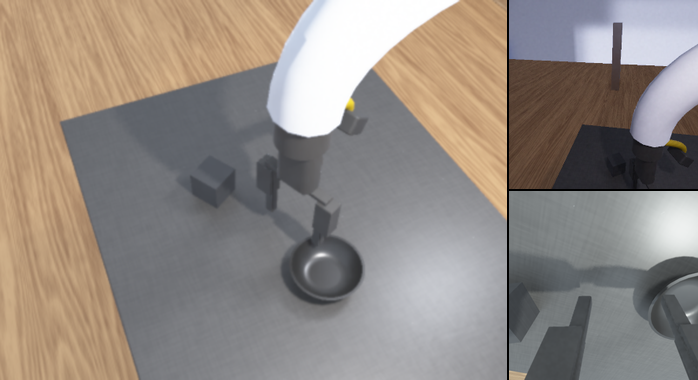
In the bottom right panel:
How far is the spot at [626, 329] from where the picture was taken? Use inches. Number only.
7.4
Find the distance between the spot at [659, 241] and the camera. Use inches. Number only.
4.9
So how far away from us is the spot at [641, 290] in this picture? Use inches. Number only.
6.1
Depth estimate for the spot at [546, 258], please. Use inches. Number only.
5.5
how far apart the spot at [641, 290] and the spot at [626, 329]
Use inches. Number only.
2.5
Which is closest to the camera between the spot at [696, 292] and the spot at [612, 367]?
spot at [696, 292]
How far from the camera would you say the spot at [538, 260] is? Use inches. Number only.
5.6
